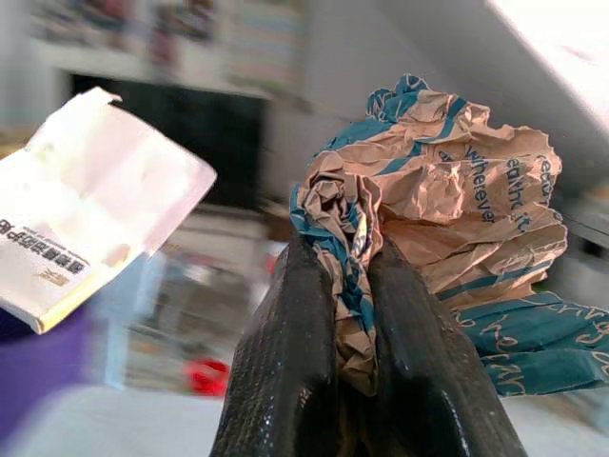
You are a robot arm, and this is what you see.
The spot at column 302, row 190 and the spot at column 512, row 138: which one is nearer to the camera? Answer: The spot at column 302, row 190.
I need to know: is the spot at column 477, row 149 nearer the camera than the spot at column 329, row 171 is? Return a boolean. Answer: False
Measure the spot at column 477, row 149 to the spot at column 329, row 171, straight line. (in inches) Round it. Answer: About 2 in.
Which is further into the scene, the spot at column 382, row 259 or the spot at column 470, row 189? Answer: The spot at column 470, row 189.
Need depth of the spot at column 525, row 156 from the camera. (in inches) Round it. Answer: About 4 in.
